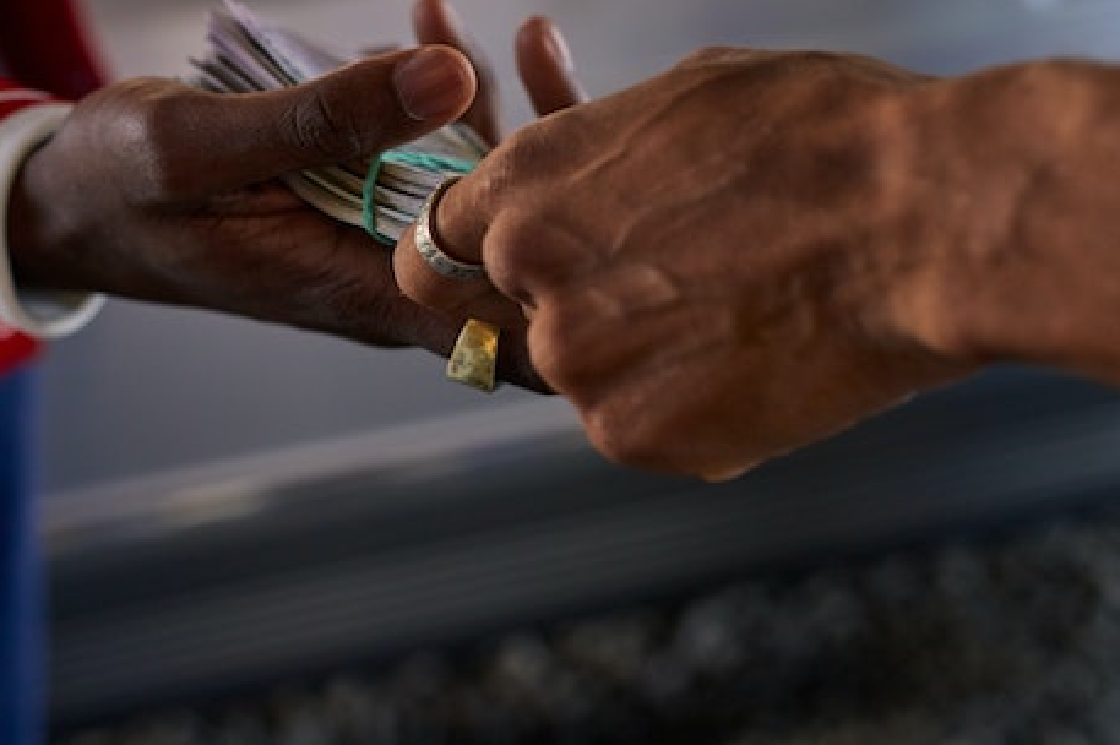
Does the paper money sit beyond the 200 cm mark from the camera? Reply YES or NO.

NO

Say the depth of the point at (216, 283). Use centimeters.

78.9 cm

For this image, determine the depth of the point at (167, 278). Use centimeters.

79.7 cm

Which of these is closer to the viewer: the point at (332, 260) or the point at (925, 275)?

The point at (925, 275)

